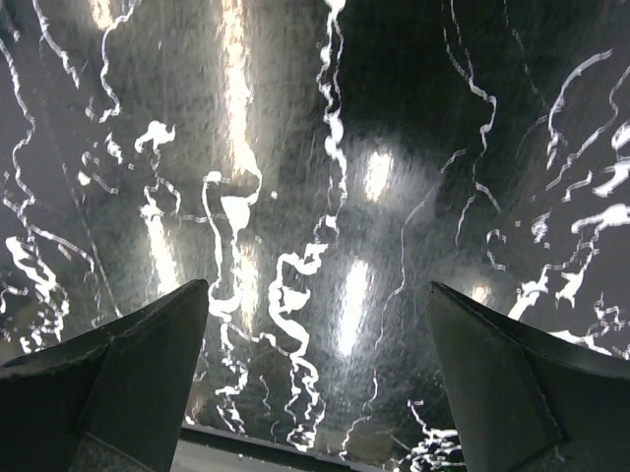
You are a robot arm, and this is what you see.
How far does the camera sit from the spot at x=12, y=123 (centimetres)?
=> 17.7 cm
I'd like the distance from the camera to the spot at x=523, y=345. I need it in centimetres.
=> 8.5 cm
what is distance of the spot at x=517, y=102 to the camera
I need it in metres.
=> 0.131 m
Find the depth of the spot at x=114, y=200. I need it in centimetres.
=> 19.5 cm
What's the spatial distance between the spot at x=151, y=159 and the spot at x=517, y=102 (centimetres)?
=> 15.2 cm
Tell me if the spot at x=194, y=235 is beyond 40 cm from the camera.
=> no
